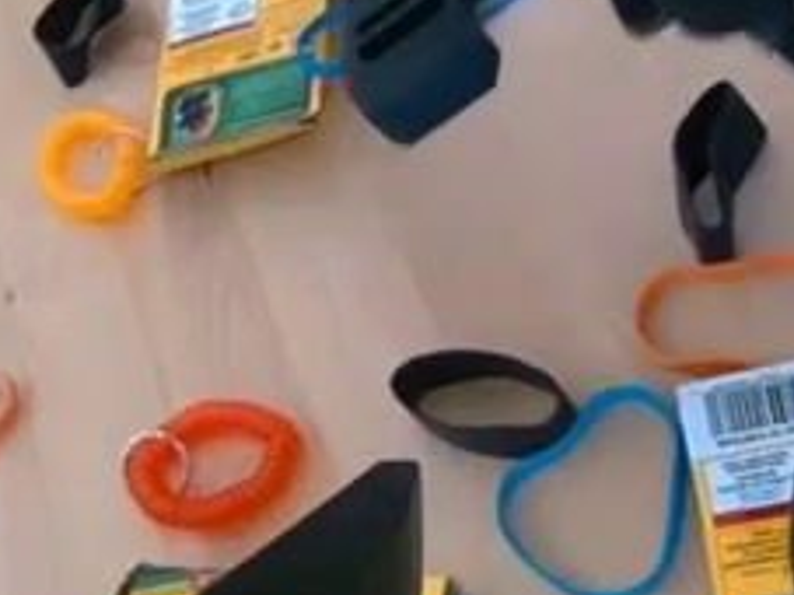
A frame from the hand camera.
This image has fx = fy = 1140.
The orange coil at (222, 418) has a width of 5.3cm.
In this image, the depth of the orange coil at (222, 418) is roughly 36.5cm.
